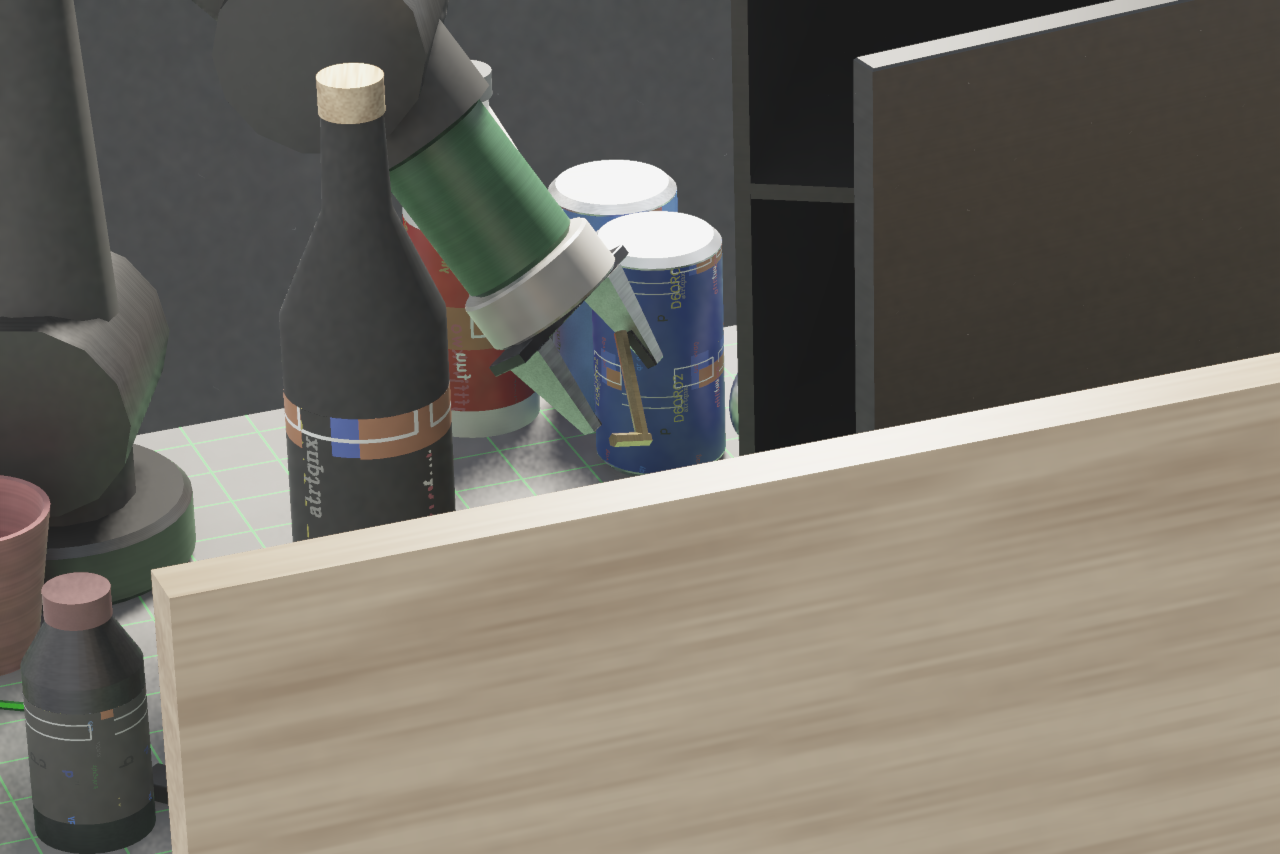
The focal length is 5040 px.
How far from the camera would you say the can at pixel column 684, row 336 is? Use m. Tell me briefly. I'd say 2.51 metres.
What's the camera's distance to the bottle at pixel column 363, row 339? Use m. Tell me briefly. The bottle at pixel column 363, row 339 sits about 2.25 metres away.
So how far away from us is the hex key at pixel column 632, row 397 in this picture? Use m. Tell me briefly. The depth is 2.42 metres.
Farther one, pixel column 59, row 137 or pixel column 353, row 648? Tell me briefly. Pixel column 59, row 137, by depth.
